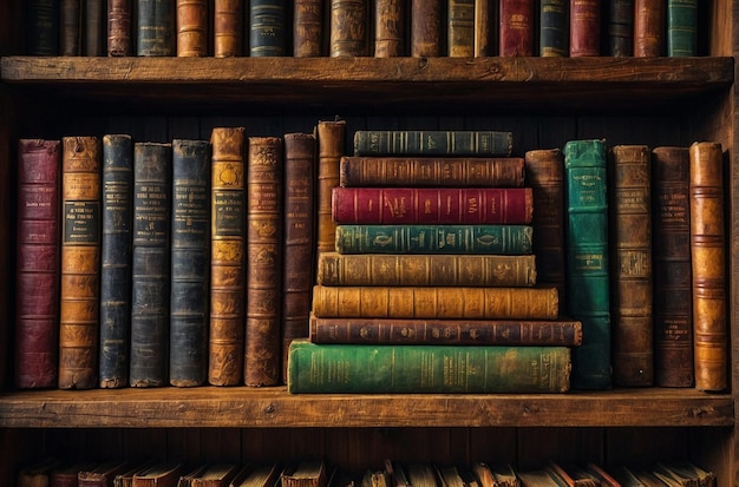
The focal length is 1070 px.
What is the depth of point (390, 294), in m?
0.967
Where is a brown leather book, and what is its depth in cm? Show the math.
Location: (227, 257)
Endpoints: (224, 385), (229, 127)
Apparent span = sqrt((229 - 224)^2 + (385 - 127)^2) = 258 px
True span: about 24.1 cm
Depth = focal length * true span / apparent span = 1070 * 24.1 / 258 = 99.9 cm
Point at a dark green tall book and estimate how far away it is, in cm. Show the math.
Location: (588, 260)
Endpoints: (583, 142), (593, 387)
Apparent span = sqrt((593 - 583)^2 + (387 - 142)^2) = 245 px
True span: about 22.9 cm
Depth = focal length * true span / apparent span = 1070 * 22.9 / 245 = 100.0 cm
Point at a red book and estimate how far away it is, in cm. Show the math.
Location: (431, 205)
Endpoints: (332, 205), (533, 205)
Apparent span = 533 - 332 = 201 px
True span: about 18.3 cm
Depth = focal length * true span / apparent span = 1070 * 18.3 / 201 = 97.4 cm
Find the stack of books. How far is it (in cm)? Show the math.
Location: (433, 275)
Endpoints: (431, 131), (433, 390)
Apparent span = sqrt((433 - 431)^2 + (390 - 131)^2) = 259 px
True span: about 23.5 cm
Depth = focal length * true span / apparent span = 1070 * 23.5 / 259 = 97.1 cm
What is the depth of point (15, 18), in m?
1.003
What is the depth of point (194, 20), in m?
0.990
